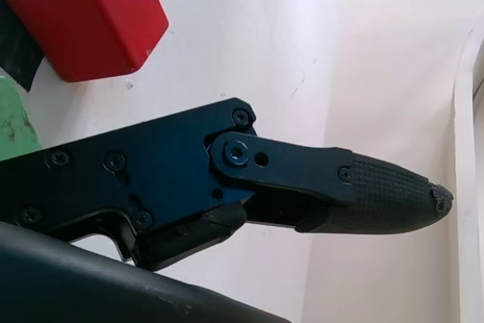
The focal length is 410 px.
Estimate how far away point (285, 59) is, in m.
0.539
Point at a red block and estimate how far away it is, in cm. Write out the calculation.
Location: (97, 24)
Opposite edges: (26, 27), (167, 27)
Apparent span = 167 - 26 = 141 px
True span ≈ 6.3 cm
Distance = focal length * true span / apparent span = 410 * 6.3 / 141 = 18.3 cm
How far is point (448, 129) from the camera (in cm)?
76.9
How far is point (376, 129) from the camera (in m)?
0.824
